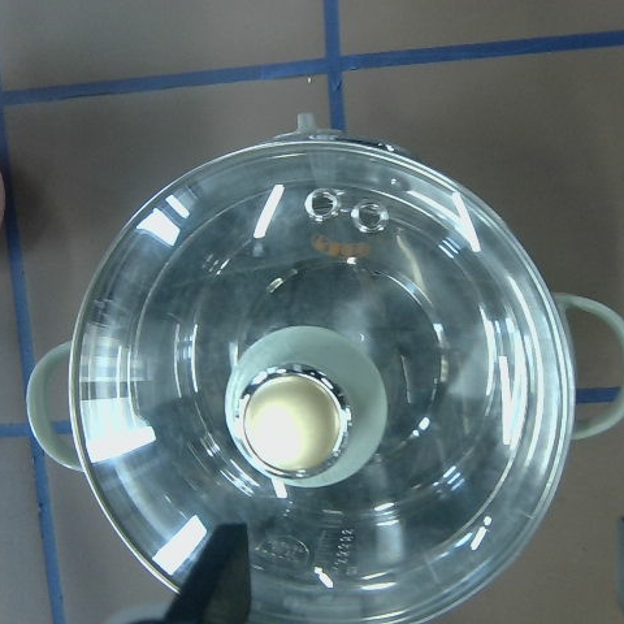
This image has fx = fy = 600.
<question>Where is the pot at (320, 350) left-right relative to the gripper fingers, and how far?</question>
<answer>Lining my fingers up with the pot at (320, 350) takes a sideways move of 3.8 cm left.</answer>
<question>Based on the wrist camera, what up or down move of the end effector aligns it with the pot at (320, 350)?</question>
<answer>The tool-frame vertical offset from the gripper line to the pot at (320, 350) comes out to 3.5 cm up.</answer>
